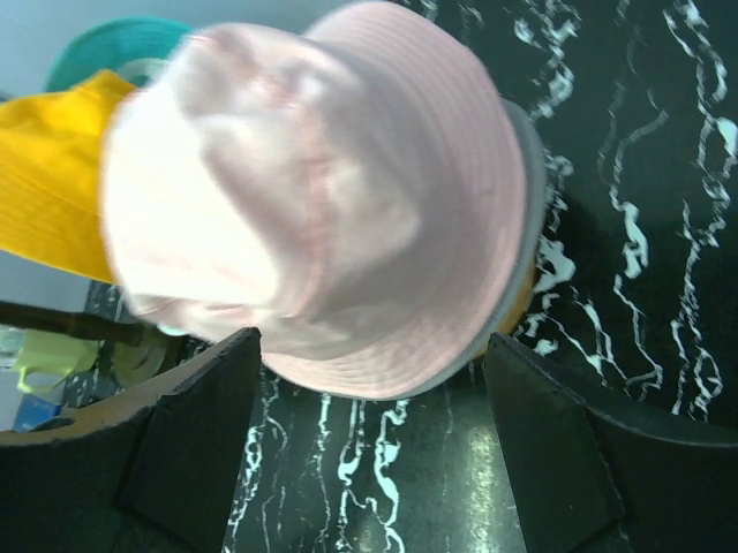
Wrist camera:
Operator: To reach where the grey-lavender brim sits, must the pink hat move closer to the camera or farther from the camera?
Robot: Farther
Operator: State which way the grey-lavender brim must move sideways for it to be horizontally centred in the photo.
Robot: Left
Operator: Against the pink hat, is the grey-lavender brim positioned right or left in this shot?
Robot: Right
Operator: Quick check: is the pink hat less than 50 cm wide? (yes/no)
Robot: Yes
